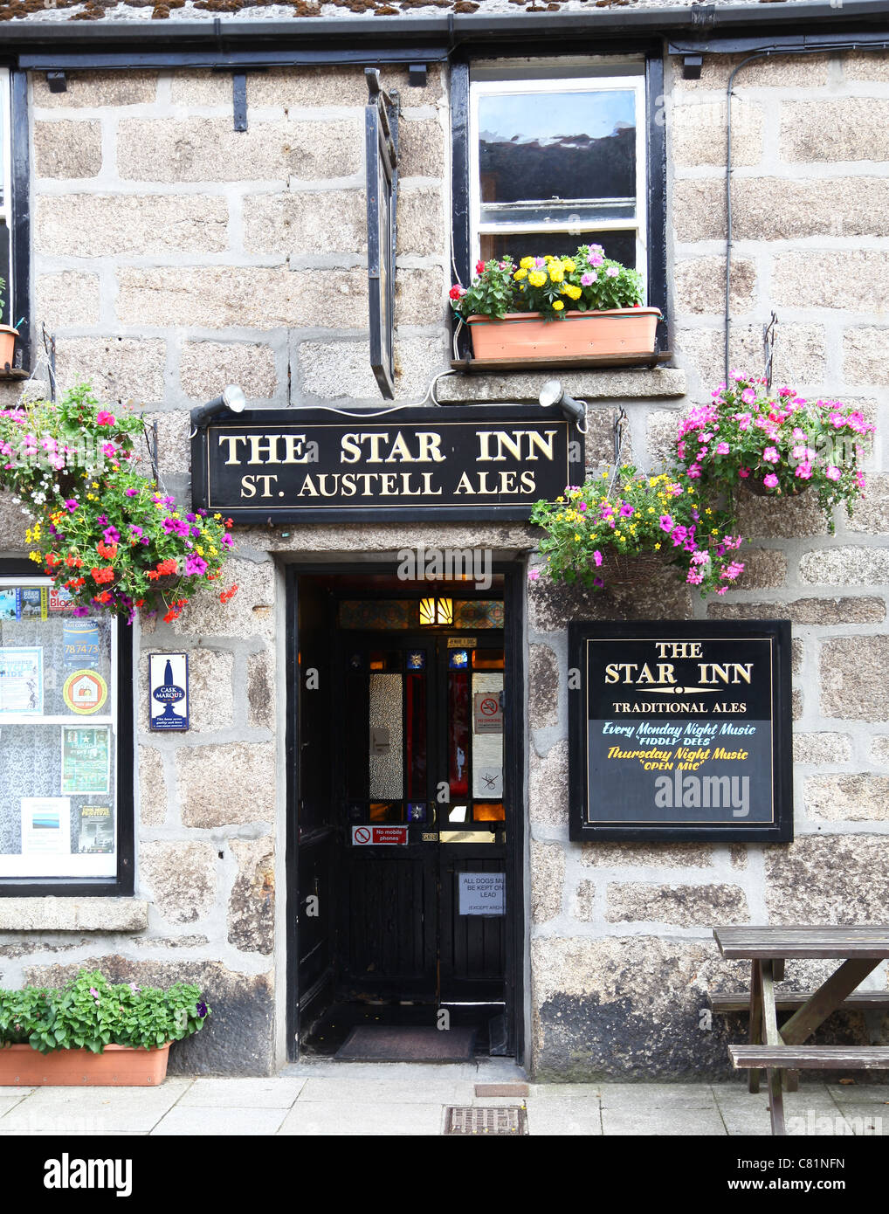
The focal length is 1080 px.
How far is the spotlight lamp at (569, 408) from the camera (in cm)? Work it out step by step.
Edges: (538, 395), (588, 429)
Actual size: about 27.8 cm
Size in pixels = sqrt((588 - 538)^2 + (429 - 395)^2) = 60 px
Distance from the camera = focal length * actual size / size in pixels = 1080 * 27.8 / 60 = 500.4 cm
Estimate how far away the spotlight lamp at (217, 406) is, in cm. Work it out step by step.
Edges: (191, 423), (244, 394)
Actual size: about 29.1 cm
Size in pixels = sqrt((244 - 191)^2 + (423 - 394)^2) = 60 px
Distance from the camera = focal length * actual size / size in pixels = 1080 * 29.1 / 60 = 523.8 cm
